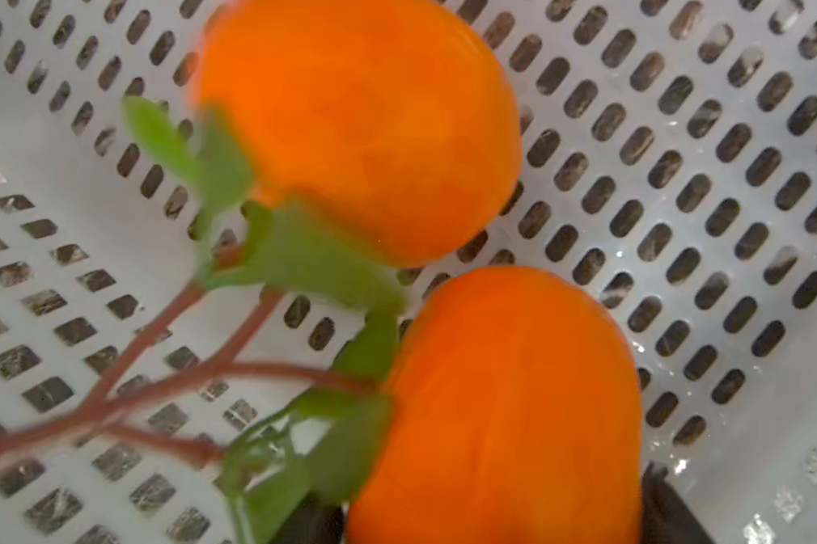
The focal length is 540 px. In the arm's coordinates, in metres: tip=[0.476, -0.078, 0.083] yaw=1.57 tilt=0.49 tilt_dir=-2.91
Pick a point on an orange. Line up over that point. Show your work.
Orange: pixel (499, 506)
Where the gripper would land: (486, 505)
Offset right in the picture ≈ 0.004 m
Offset up in the picture ≈ 0.009 m
Picture right, in the arm's axes = (cos(yaw), sin(yaw)) = (cos(1.57), sin(1.57)) = (0.001, 1.000)
Picture up, in the arm's axes = (-sin(yaw), cos(yaw)) = (-1.000, 0.001)
Move = offset right · picture right + offset up · picture up = 0.004 · (0.001, 1.000) + 0.009 · (-1.000, 0.001) = (-0.009, 0.004) m
Target = tip + move = (0.476, -0.078) + (-0.009, 0.004) = (0.467, -0.074) m
Length of the move = √((-0.009)² + 0.004²) = 0.010 m
Lined up before moving (within 0.02 m)? 0.010 < 0.02, so yes
